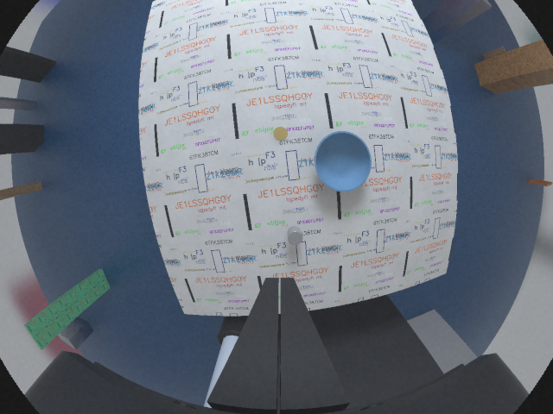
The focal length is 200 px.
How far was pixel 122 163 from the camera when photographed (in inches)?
39.48

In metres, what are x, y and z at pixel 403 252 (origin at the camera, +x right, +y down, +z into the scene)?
(0.284, 0.102, 0.368)

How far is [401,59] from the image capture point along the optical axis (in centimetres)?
28.0

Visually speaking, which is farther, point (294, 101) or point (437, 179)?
point (437, 179)

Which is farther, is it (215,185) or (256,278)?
(256,278)

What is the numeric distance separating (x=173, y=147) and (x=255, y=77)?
203 millimetres

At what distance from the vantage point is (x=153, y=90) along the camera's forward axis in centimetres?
30.2

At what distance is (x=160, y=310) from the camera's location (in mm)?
1236

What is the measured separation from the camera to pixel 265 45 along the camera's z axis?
285 millimetres

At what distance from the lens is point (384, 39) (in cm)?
27.1

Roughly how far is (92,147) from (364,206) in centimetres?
174.1

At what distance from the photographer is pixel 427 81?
287 mm

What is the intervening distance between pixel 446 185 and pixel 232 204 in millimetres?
479

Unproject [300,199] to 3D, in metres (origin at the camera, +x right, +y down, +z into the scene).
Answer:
(0.042, -0.013, 0.347)

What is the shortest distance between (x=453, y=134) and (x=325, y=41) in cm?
36.1

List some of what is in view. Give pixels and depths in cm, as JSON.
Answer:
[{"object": "cylinder", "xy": [295, 235], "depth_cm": 32.9}, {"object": "bowl", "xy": [342, 161], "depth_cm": 32.8}, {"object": "coin", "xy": [280, 133], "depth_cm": 32.1}]

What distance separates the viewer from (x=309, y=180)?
34.0 cm
